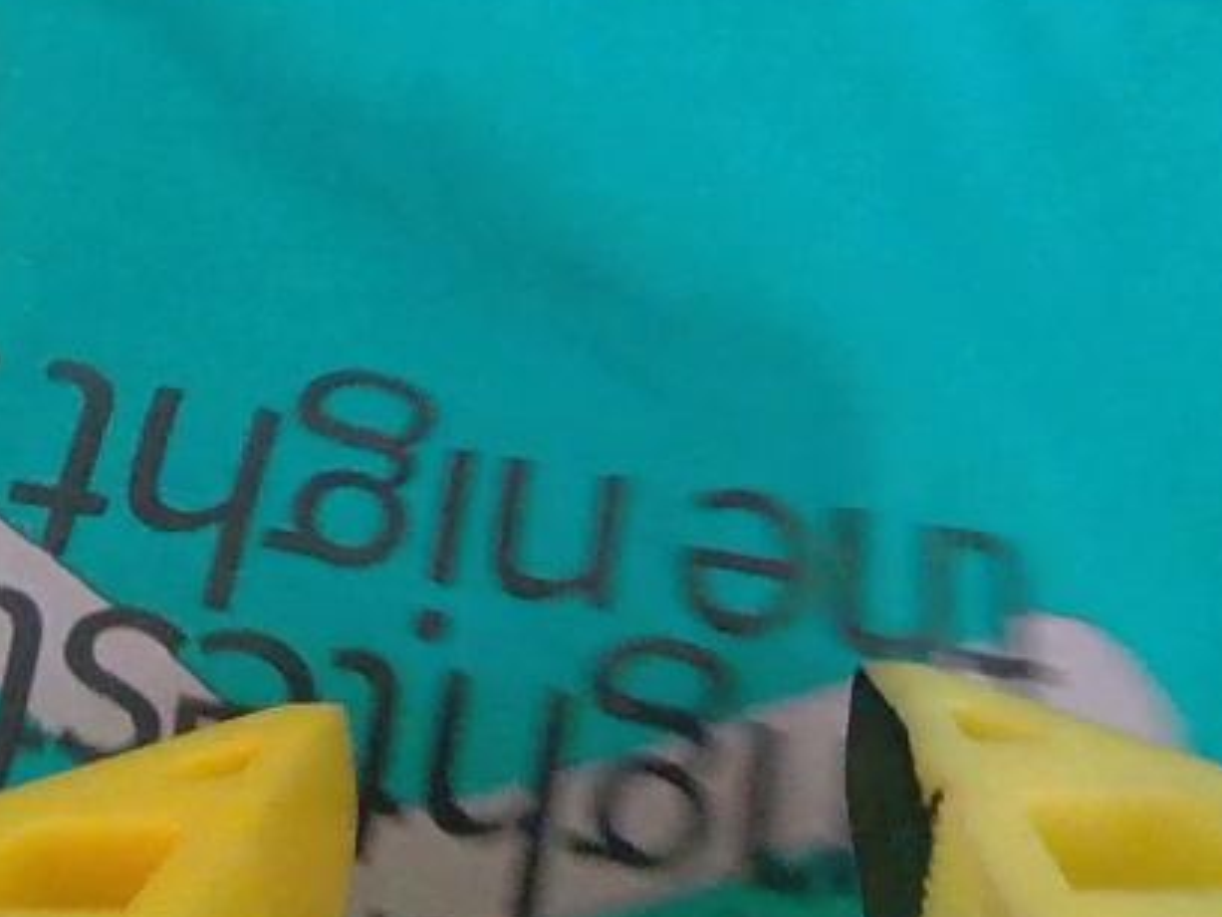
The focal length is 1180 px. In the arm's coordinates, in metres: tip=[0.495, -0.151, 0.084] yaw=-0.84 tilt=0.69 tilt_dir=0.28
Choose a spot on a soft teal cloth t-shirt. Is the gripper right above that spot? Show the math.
Soft teal cloth t-shirt: pixel (593, 264)
Where the gripper would land: (528, 690)
Gap right in the image ~ 0.011 m
Gap up in the image ~ 0.044 m
Image right, in the arm's axes = (cos(yaw), sin(yaw)) = (cos(-0.84), sin(-0.84)) = (0.667, -0.745)
Image up, in the arm's axes = (-sin(yaw), cos(yaw)) = (0.745, 0.667)
Move = gap right * image right + gap up * image up = 0.011 * (0.667, -0.745) + 0.044 * (0.745, 0.667) = (0.040, 0.021) m
Goal = tip + move = (0.495, -0.151) + (0.040, 0.021) = (0.535, -0.130) m
Distance to move = sqrt(0.040**2 + 0.021**2) = 0.045 m
Lined up (within 0.02 m)? 0.045 >= 0.02, so no
